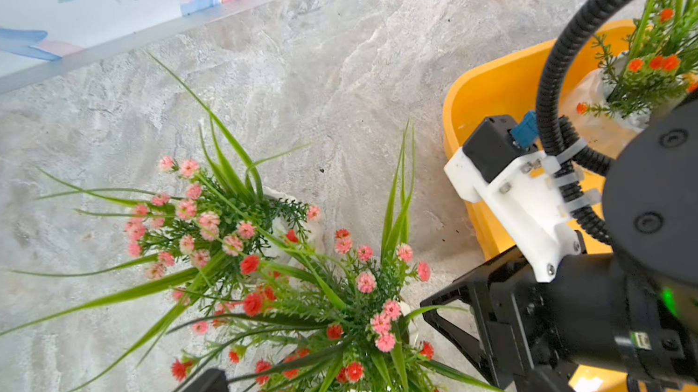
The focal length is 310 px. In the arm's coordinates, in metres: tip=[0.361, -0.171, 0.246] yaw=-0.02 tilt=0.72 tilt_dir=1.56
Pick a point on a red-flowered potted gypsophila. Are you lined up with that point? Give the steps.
Red-flowered potted gypsophila: pixel (689, 49)
Going straight down, the gripper lands at: (379, 338)
Offset right in the image ≈ 0.228 m
Offset up in the image ≈ 0.185 m
Image right, in the arm's axes = (cos(yaw), sin(yaw)) = (cos(-0.02), sin(-0.02)) = (1.000, -0.020)
Image up, in the arm's axes = (-sin(yaw), cos(yaw)) = (0.020, 1.000)
Move = offset right * image right + offset up * image up = 0.228 * (1.000, -0.020) + 0.185 * (0.020, 1.000) = (0.232, 0.180) m
Goal = tip + move = (0.361, -0.171) + (0.232, 0.180) = (0.593, 0.009) m
Length of the move = sqrt(0.232^2 + 0.180^2) = 0.294 m
Lined up (within 0.02 m)? 0.294 >= 0.02, so no
